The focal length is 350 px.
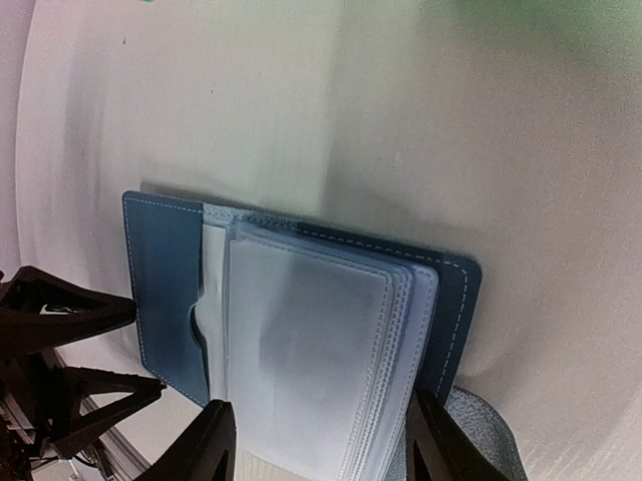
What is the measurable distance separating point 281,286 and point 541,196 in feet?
0.263

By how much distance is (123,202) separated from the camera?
0.509 ft

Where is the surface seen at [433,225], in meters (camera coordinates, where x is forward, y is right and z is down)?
(0.091, 0.033, -0.004)

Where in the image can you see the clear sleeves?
(301, 341)

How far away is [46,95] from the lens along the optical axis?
0.806ft

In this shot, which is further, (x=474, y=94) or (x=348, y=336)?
(x=348, y=336)

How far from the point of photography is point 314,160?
10.7 cm

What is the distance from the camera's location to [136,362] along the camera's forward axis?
20.2 cm

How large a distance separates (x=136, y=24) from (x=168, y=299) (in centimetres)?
15.1

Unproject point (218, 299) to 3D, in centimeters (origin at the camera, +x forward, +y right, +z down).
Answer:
(13.0, -3.7, 2.3)

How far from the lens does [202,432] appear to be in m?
0.072

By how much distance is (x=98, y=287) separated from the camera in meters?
0.214

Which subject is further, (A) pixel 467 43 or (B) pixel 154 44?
(B) pixel 154 44

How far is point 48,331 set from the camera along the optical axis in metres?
0.124

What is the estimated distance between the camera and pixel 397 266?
89 millimetres

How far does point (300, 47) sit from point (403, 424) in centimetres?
12.5

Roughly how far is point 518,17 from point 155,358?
21.2 cm

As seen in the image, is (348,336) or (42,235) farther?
(42,235)
